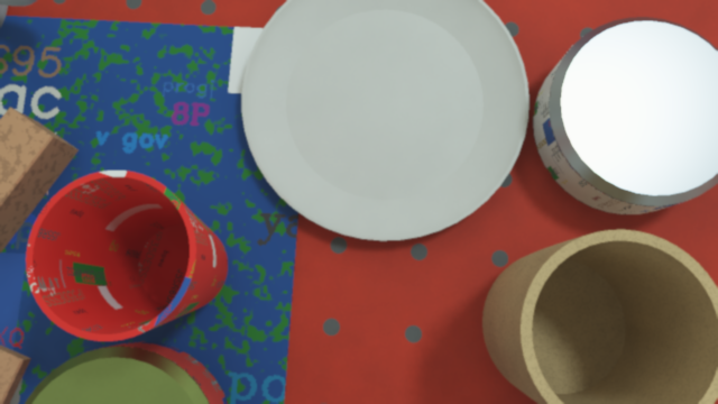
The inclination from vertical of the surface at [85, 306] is 5 degrees.
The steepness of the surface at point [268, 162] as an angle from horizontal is 26 degrees.
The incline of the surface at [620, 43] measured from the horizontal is 0 degrees.
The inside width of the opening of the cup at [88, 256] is 5 centimeters.
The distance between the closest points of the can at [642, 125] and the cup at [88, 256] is 15 centimeters.
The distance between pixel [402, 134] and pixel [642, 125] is 10 centimeters.
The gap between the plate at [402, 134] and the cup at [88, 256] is 3 centimeters.
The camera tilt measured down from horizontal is 81 degrees.
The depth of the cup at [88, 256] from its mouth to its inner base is 8 centimeters.
